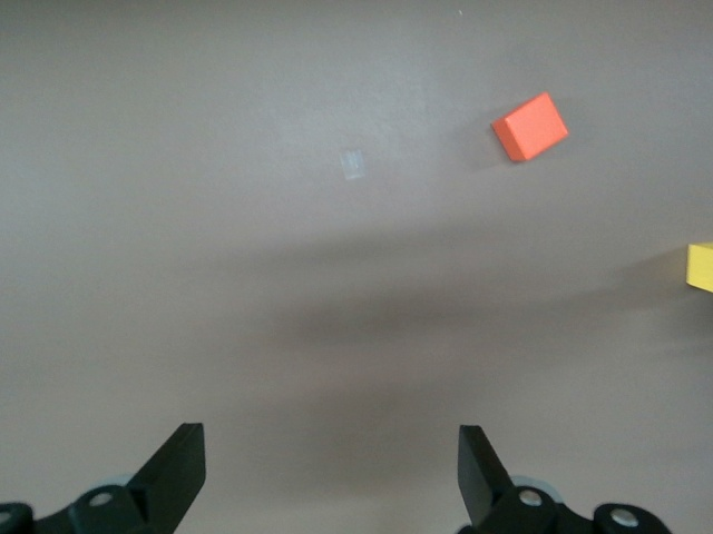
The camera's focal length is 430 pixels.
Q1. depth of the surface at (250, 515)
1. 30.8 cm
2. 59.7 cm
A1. 2. 59.7 cm

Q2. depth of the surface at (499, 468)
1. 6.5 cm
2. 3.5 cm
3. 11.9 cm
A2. 3. 11.9 cm

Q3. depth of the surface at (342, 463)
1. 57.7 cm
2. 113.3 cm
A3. 1. 57.7 cm

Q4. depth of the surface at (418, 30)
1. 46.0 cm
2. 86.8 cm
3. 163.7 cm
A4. 1. 46.0 cm

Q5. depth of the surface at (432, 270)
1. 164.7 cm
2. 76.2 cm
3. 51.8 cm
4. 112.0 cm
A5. 3. 51.8 cm

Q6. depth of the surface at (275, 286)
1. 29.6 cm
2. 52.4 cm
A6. 2. 52.4 cm

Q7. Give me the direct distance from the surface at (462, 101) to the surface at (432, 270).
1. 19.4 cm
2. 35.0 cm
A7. 1. 19.4 cm

